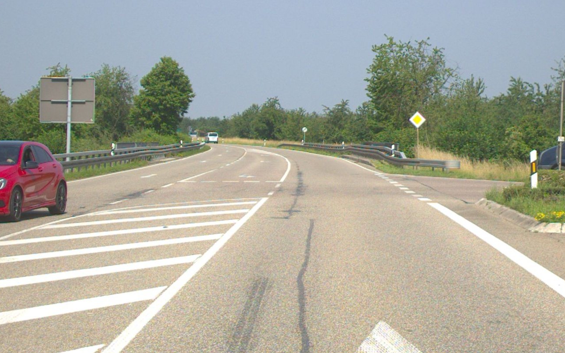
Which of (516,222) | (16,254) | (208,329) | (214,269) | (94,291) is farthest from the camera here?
(516,222)

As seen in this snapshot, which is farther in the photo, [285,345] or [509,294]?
[509,294]

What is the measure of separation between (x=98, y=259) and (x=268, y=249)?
278 centimetres

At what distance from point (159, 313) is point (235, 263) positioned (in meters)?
5.14

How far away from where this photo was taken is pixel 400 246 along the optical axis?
2142 cm

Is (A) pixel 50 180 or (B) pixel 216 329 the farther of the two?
(A) pixel 50 180

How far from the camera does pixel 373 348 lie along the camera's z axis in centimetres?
1112

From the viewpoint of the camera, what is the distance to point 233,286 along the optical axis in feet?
51.1

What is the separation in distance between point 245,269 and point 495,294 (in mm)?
3545

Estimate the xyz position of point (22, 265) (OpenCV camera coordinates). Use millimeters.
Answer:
(-3090, 1048, 17978)

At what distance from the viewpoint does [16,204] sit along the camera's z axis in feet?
87.7

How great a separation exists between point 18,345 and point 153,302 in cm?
297

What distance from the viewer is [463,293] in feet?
49.8

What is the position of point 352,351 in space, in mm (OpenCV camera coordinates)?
(508, 1269, 11002)

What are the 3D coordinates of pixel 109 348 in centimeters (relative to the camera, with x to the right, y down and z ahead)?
(-126, 124, 1096)

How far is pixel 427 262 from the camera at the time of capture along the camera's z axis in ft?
62.2

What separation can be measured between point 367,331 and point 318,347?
106 cm

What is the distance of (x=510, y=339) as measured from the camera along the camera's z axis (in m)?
11.8

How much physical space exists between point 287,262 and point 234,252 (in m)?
1.68

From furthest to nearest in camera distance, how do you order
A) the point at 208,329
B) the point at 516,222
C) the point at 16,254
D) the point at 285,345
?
1. the point at 516,222
2. the point at 16,254
3. the point at 208,329
4. the point at 285,345

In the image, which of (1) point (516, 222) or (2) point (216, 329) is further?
(1) point (516, 222)

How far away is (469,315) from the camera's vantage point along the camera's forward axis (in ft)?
43.7

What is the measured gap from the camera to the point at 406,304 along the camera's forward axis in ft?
46.8
